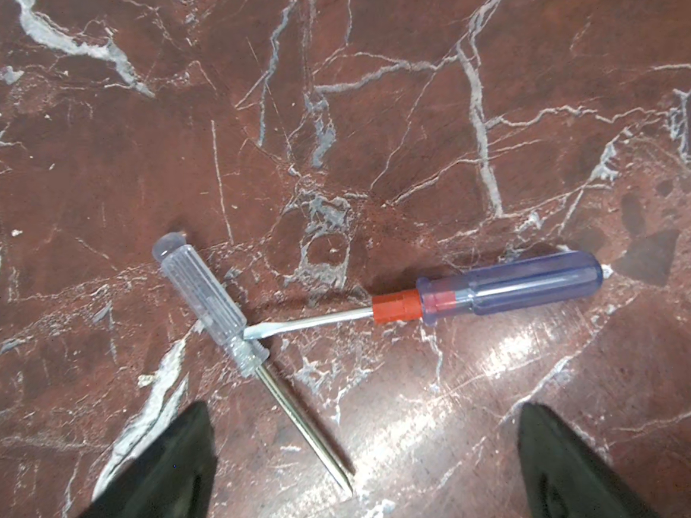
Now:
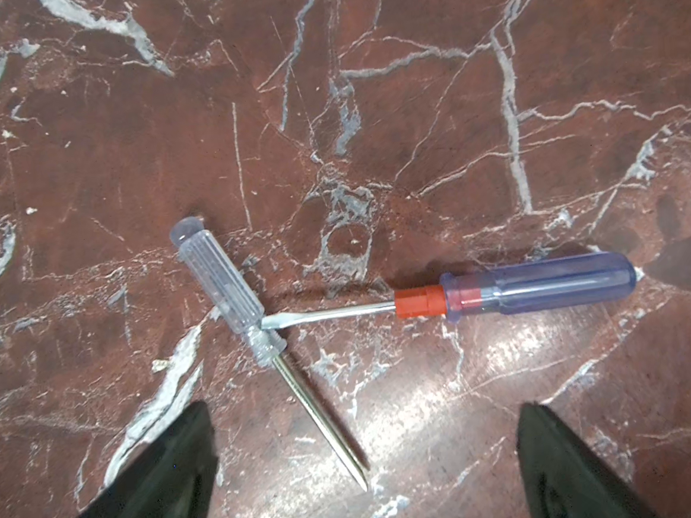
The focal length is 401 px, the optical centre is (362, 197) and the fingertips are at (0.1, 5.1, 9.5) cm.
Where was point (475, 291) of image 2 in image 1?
[449, 294]
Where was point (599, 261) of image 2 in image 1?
[569, 260]
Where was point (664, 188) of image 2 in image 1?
[628, 188]
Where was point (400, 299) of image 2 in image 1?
[378, 305]
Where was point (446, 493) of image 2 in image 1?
[430, 495]
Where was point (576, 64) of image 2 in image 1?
[539, 72]
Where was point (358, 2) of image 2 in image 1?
[330, 20]
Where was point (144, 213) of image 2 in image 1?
[128, 231]
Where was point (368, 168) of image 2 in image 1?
[344, 179]
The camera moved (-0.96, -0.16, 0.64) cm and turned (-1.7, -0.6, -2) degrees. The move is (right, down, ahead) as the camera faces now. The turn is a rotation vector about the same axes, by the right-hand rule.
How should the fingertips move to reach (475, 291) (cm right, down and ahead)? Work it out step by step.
Same point in image 1: (449, 294)
Lens distortion: small
Without the rotation = (449, 294) rotated by (1.7, 0.6, 2) degrees = (450, 285)
Disparity in x = 450 - 475 = -25 px
Pixels from centre = 450 - 362 = 88 px
Depth = (focal length * move right - pixels from centre * move ahead) / disparity = (401 * (-0.96) - 88 * 0.64) / (-25) = (-384.96 - 56.32) / (-25) = -441.28 / (-25) = 17.7 cm
Right of the camera ~ 4.9 cm
Down from the camera ~ 3.8 cm
From the fingertips = (right, down, depth) - fingertips = (4.9, 3.8, 17.7) - (0.1, 5.1, 9.5) = (4.8, -1.3, 8.2) cm
Between the fingers? no
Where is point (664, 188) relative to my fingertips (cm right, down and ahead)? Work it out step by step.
Same point in image 1: (628, 188)
Lens distortion: small
Without the rotation = (628, 188) rotated by (1.7, 0.6, 2) degrees = (635, 185)
Disparity in x = 635 - 664 = -29 px
Pixels from centre = 635 - 362 = 273 px
Depth = (focal length * move right - pixels from centre * move ahead) / disparity = (401 * (-0.96) - 273 * 0.64) / (-29) = (-384.96 - 174.72) / (-29) = -559.68 / (-29) = 19.3 cm
Right of the camera = (x - centre x) * depth / focal length = (664 - 362) * 19.3 / 401 = 14.5 cm
Down from the camera = (y - centre y) * depth / focal length = (188 - 197) * 19.3 / 401 = -0.4 cm
From the fingertips = (right, down, depth) - fingertips = (14.5, -0.4, 19.3) - (0.1, 5.1, 9.5) = (14.4, -5.5, 9.8) cm
Between the fingers? no
